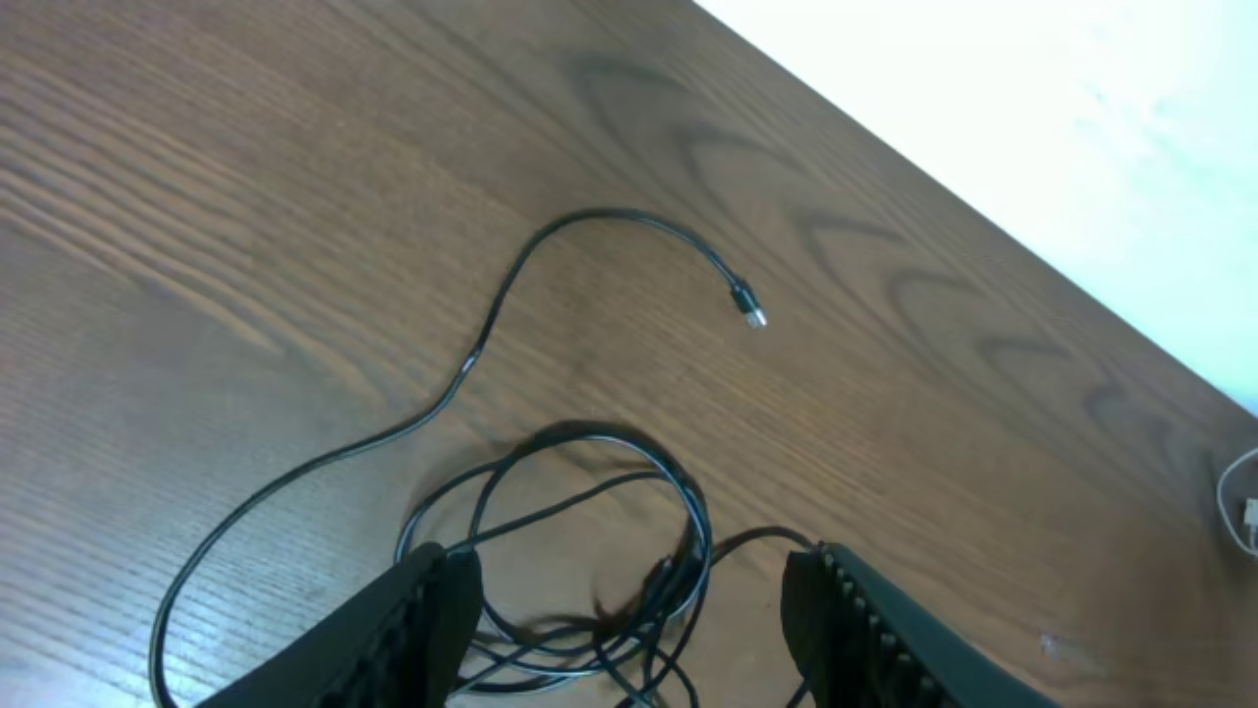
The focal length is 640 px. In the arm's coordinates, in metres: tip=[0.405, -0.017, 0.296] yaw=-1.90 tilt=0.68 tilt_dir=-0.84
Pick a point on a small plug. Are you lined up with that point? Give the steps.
Small plug: at (743, 297)
Spot straight below the gripper: (439, 472)
Offset right in the picture ≈ 0.201 m
Offset up in the picture ≈ 0.119 m
Picture right, in the arm's axes = (cos(yaw), sin(yaw)) = (cos(-1.90), sin(-1.90)) = (-0.323, -0.946)
Picture up, in the arm's axes = (-sin(yaw), cos(yaw)) = (0.946, -0.323)
Move = offset right · picture right + offset up · picture up = 0.201 · (-0.323, -0.946) + 0.119 · (0.946, -0.323) = (0.048, -0.229) m
Goal = tip + move = (0.405, -0.017) + (0.048, -0.229) = (0.453, -0.246) m
Length of the move = √(0.048² + (-0.229)²) = 0.234 m
Lined up (within 0.02 m)? 0.234 ≥ 0.02, so no
